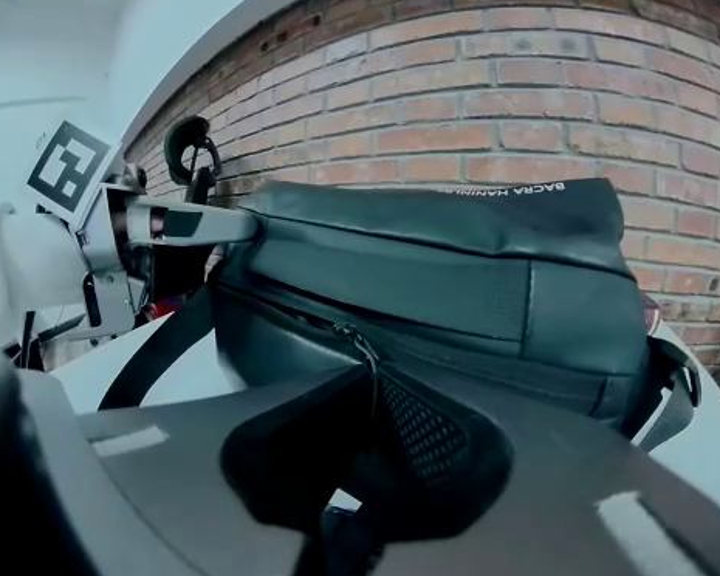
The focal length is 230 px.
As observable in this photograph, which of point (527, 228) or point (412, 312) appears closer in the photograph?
point (527, 228)

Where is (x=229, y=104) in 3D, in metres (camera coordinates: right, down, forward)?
(-0.442, -0.573, 0.569)

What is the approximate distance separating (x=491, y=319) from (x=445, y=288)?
2.6cm

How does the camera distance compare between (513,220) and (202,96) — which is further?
(202,96)

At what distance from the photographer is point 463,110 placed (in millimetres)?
313

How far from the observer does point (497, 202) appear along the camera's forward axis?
0.104 metres

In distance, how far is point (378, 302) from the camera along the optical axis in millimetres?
128

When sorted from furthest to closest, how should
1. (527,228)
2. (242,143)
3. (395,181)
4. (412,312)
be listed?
1. (242,143)
2. (395,181)
3. (412,312)
4. (527,228)

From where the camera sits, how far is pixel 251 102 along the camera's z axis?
0.526 m

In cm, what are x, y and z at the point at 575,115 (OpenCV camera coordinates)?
(35.3, -27.1, 22.3)

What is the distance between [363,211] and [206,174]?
0.487m

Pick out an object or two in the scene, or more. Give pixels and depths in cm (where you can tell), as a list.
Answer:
- bag (476, 262): 10.4 cm
- zip slider (352, 336)

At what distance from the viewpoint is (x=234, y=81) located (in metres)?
0.525

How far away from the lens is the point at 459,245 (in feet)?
0.362

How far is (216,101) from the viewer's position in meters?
0.595

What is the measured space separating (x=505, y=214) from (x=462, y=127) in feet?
1.174

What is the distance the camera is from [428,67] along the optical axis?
0.993 ft

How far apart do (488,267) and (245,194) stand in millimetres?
769
